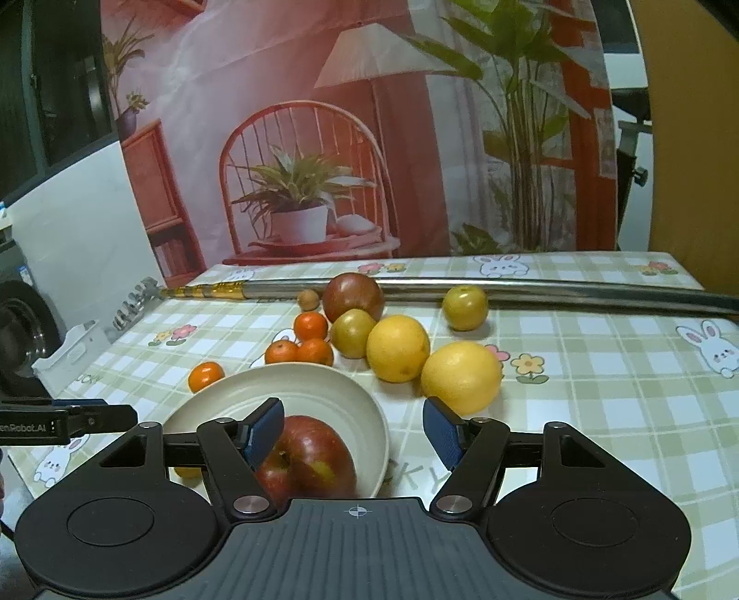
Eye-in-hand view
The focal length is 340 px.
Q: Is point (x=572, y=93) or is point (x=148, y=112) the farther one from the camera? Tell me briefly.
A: Point (x=148, y=112) is more distant.
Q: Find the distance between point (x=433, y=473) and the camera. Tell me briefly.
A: Depth: 21.0 centimeters.
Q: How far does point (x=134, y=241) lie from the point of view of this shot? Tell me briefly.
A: The depth is 117.1 centimeters.
